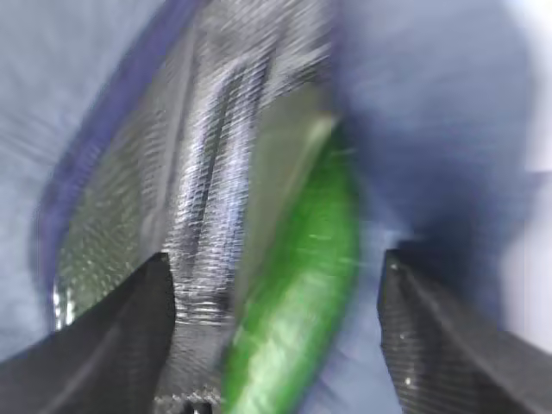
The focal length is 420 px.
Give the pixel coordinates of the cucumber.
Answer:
(302,294)

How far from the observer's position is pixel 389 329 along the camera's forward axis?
110 millimetres

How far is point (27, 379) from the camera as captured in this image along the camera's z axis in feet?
0.211

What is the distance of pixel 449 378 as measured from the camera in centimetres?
7.6

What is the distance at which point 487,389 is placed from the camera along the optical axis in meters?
0.063

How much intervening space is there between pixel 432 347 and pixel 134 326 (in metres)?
0.061

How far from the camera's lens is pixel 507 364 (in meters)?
0.068

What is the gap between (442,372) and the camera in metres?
0.079

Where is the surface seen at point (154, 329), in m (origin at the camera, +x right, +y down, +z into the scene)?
(-0.030, 0.033, 0.102)

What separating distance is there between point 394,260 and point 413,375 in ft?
0.090

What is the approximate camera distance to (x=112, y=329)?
8.1 cm

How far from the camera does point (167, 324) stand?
11.2cm

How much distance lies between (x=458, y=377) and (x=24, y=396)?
0.222ft

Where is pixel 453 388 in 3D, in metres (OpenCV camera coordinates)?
(0.031, 0.035, 0.075)
